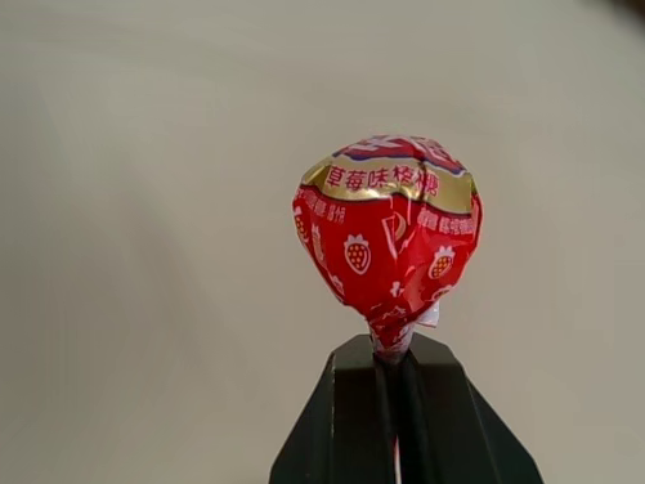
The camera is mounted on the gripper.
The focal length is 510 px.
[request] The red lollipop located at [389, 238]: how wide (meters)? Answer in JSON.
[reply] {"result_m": 0.029}
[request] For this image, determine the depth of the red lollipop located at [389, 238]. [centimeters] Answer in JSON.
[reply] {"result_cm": 7.5}
